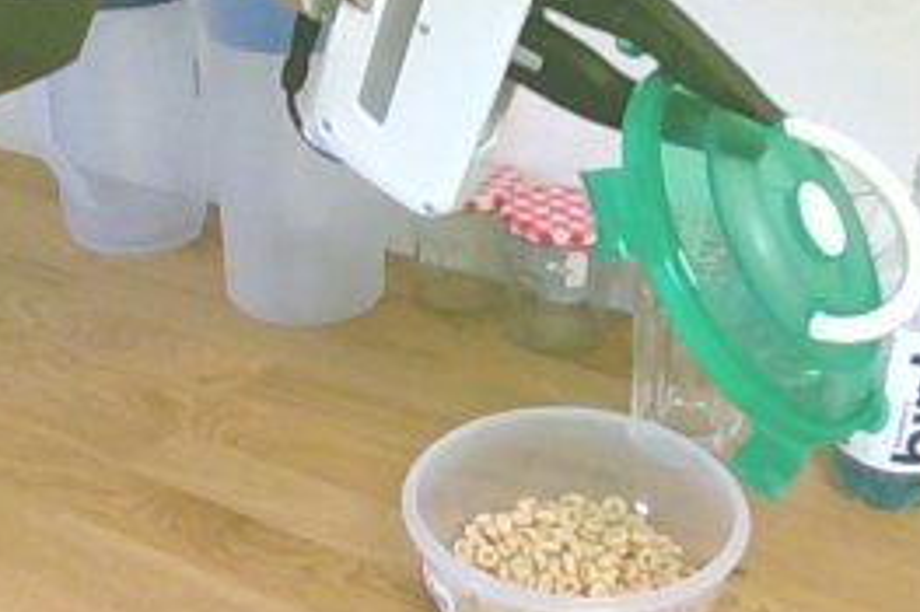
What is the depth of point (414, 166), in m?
0.558
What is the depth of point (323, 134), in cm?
57.3
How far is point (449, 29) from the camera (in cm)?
51.8
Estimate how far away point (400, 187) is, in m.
0.567
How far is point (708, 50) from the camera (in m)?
0.493
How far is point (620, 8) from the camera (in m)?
0.487
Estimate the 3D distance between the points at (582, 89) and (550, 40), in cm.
2.2
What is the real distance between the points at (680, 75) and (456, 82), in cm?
8.9
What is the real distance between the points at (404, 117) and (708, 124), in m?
0.125
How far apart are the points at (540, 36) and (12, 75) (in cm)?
19.3
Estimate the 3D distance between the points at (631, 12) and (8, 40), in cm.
21.9
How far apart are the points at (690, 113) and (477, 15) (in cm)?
8.8
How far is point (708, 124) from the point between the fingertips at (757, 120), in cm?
1.9
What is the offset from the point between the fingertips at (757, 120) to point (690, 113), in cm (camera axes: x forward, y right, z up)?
-0.1, -2.5, 0.2
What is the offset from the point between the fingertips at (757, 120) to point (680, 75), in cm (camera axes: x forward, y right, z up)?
-0.6, -3.0, 1.5
